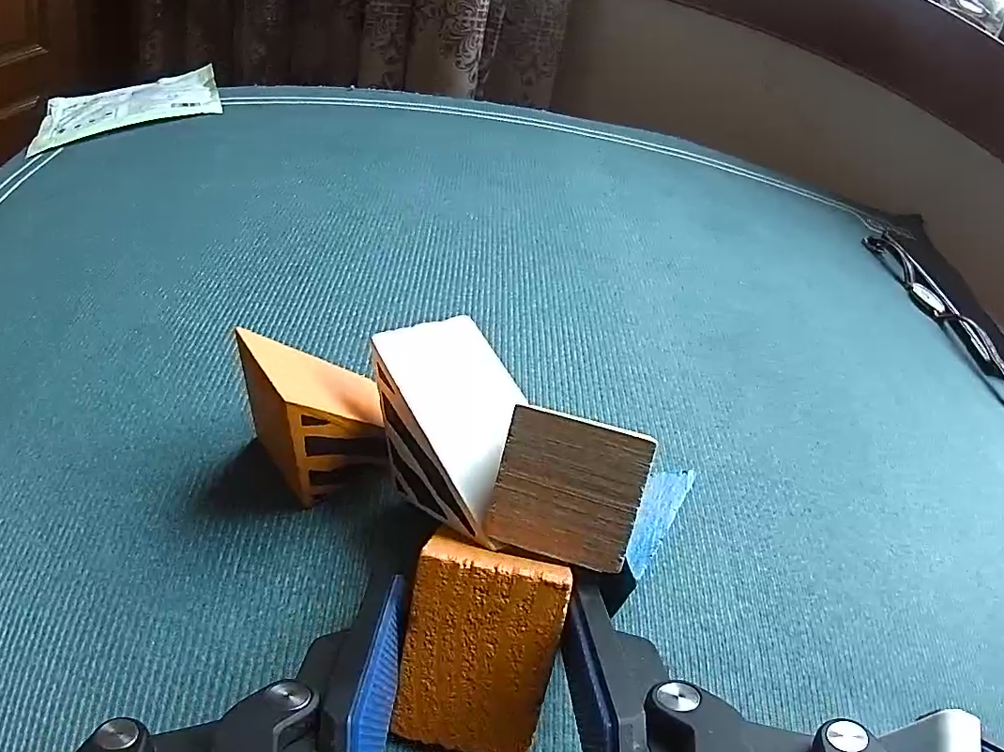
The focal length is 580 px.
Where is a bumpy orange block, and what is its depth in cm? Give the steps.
Pixel: (485, 614)
Edge pixels: (406, 631), (551, 664)
Span in pixels = sqrt((551 - 406)**2 + (664 - 631)**2) = 149 px
Physical span ~ 2.9 cm
Distance = focal length * physical span / span in pixels = 580 * 2.9 / 149 = 11.3 cm
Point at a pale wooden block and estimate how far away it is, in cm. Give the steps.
Pixel: (569, 483)
Edge pixels: (499, 470), (638, 507)
Span in pixels = sqrt((638 - 499)**2 + (507 - 470)**2) = 144 px
Physical span ~ 2.8 cm
Distance = focal length * physical span / span in pixels = 580 * 2.8 / 144 = 11.3 cm
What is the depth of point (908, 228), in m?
0.42
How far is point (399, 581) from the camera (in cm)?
11.3
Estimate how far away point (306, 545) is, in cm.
13.7
